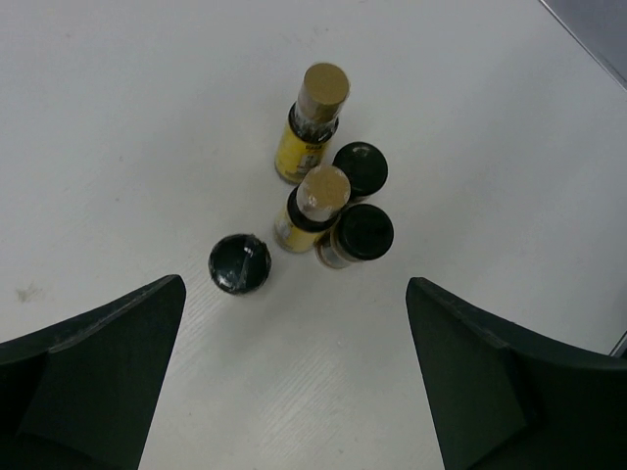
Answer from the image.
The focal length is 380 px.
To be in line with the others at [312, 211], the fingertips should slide 7 millimeters to the right.
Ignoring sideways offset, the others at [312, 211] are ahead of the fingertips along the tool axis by 73 millimeters.
